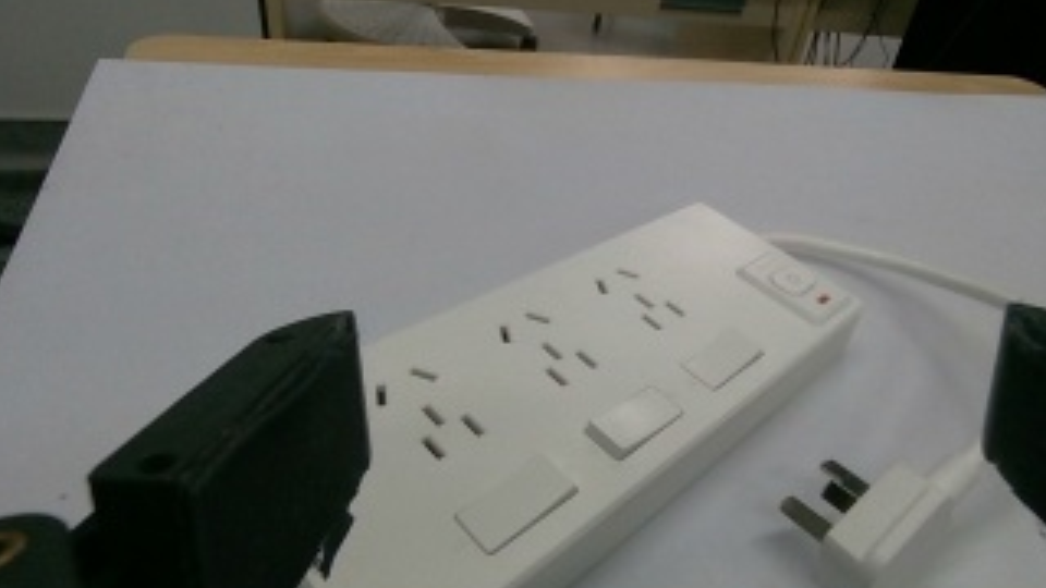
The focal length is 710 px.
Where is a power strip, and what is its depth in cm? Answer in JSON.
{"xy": [563, 396], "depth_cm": 20.7}
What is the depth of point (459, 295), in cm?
27.1
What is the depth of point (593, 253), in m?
0.266
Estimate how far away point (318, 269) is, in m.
0.268
